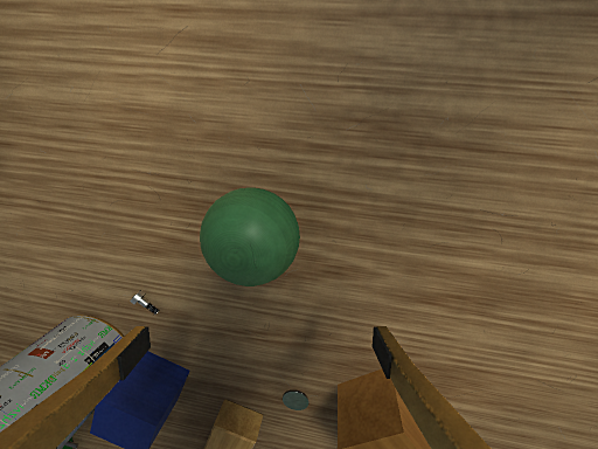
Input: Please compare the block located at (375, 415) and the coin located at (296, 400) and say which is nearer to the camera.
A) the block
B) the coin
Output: A
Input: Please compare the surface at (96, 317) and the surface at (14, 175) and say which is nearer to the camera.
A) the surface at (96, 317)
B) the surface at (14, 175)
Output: B
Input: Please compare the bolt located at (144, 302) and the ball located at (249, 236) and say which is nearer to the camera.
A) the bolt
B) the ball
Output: B
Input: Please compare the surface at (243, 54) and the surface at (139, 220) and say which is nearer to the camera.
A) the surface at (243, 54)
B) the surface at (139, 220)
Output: A
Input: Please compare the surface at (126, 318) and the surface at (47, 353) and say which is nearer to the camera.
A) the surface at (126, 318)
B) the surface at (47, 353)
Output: B
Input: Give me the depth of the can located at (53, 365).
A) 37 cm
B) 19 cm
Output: B
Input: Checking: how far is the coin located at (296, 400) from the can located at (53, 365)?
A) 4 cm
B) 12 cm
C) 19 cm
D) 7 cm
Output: C
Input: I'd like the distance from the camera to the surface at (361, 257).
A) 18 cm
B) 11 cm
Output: A
